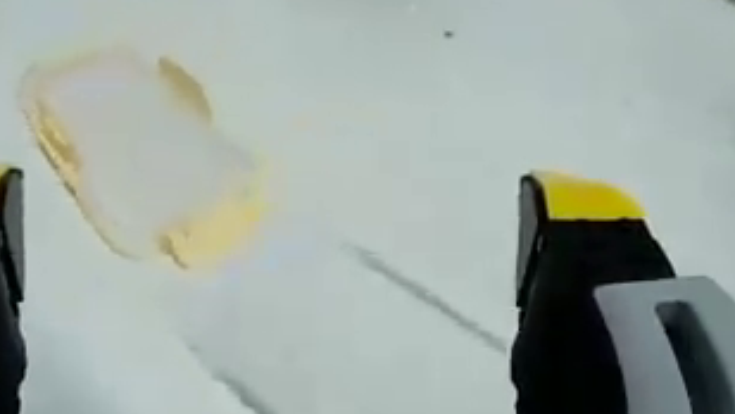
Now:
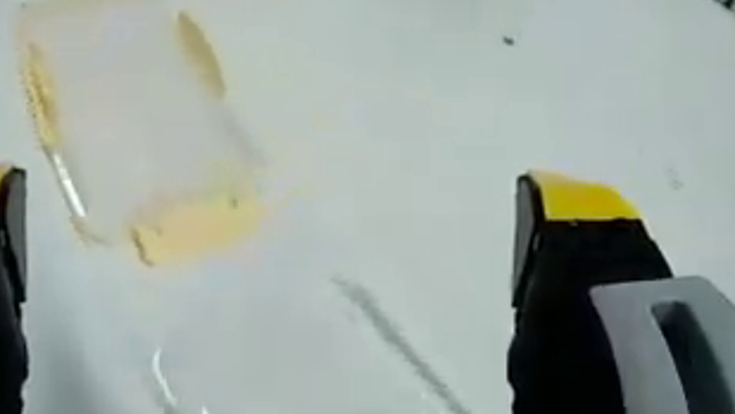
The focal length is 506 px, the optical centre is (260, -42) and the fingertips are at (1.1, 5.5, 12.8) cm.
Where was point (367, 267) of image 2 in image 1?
[375, 234]
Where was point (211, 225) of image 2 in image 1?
[229, 225]
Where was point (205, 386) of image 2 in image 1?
[256, 358]
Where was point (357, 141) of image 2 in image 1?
[340, 137]
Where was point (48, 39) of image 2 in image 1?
[53, 95]
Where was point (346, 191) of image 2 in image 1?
[339, 178]
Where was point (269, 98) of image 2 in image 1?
[254, 115]
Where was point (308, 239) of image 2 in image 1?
[315, 221]
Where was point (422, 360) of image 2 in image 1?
[443, 301]
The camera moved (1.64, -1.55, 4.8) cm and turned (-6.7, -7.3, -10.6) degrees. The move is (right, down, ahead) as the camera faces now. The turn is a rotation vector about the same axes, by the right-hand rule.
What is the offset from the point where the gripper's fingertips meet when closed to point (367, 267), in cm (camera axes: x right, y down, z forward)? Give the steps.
Match in image 1: (375, 234)
Lens distortion: too large to triangulate
Depth by eye ≈ 21.8 cm
Right of the camera ≈ 5.4 cm
Down from the camera ≈ 15.7 cm
Offset = (right, down, depth) - fingertips = (5.4, 15.7, 21.8) - (1.1, 5.5, 12.8) = (4.3, 10.2, 9.0) cm
Is that point where the fingertips would close? no
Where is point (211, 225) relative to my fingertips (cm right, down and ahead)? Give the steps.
Match in image 1: (229, 225)
Lens distortion: significant, but it mostly cancels in the depth
Corrected for the turn = (229, 225) rotated by (6.7, 7.3, 10.6) degrees = (253, 149)
Parallax in y = 149 - 225 = -76 px
Pixels from centre = 149 - (-42) = 191 px
Depth = (focal length × move down - pixels from centre × move ahead) / parallax = (506 × (-1.55) - 191 × 4.8) / (-76) = (-784.3 - 916.8) / (-76) = -1701.1 / (-76) = 22.4 cm
Right of the camera ≈ -2.4 cm
Down from the camera ≈ 13.2 cm
Offset = (right, down, depth) - fingertips = (-2.4, 13.2, 22.4) - (1.1, 5.5, 12.8) = (-3.5, 7.7, 9.6) cm
Is that point where the fingertips would close? no
